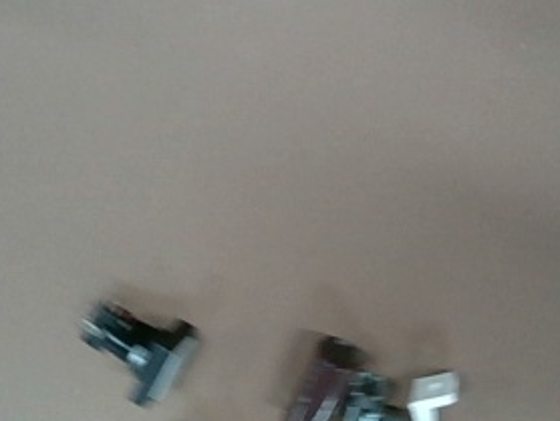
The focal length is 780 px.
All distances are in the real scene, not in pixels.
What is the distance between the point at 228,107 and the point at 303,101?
0.043m

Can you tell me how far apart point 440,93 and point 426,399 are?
18.7 centimetres

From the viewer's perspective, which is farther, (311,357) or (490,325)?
(311,357)

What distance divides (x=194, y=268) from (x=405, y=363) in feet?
0.475

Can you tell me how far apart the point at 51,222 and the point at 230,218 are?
4.45 inches

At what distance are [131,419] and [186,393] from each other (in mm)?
47

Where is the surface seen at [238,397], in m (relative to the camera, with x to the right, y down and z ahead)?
(-0.026, 0.123, 0.524)

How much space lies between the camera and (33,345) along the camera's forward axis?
537mm

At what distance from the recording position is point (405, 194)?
0.445 m

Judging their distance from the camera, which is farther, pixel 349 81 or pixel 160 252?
pixel 160 252

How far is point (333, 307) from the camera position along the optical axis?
48.4cm

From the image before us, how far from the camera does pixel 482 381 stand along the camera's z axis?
0.485m

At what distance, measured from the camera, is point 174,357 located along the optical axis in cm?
49.7

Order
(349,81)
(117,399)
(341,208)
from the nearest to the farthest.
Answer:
(349,81) → (341,208) → (117,399)

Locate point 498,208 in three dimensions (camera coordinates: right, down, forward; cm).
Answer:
(12.5, -0.1, 43.8)

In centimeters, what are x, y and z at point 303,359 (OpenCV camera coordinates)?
(1.6, 9.5, 50.4)

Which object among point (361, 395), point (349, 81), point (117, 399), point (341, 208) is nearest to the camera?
point (349, 81)

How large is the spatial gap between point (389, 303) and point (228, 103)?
6.07 inches

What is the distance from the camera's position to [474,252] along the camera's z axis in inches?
17.76

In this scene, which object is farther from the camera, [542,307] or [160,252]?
[160,252]

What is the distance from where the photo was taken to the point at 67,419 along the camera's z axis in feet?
1.829

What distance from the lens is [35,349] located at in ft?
1.766

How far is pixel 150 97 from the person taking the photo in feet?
1.481
